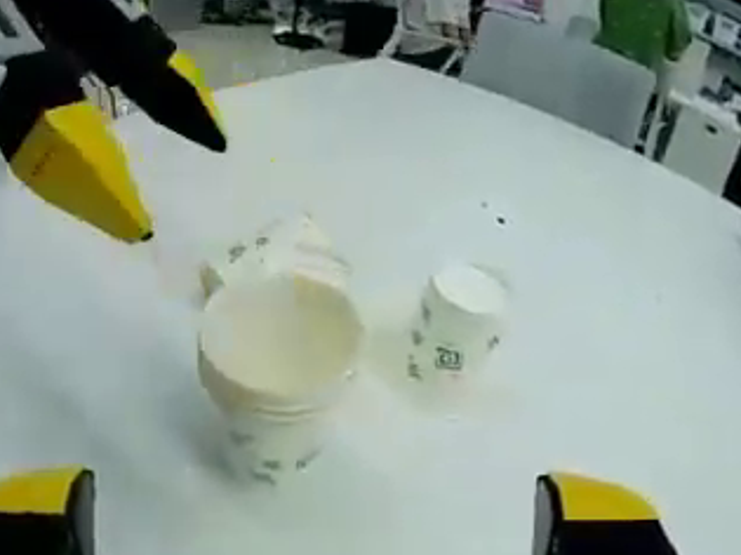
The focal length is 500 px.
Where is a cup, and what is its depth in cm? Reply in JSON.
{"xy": [278, 335], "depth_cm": 21.5}
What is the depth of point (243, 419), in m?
0.204
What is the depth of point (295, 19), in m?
4.394
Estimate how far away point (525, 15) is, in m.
2.492
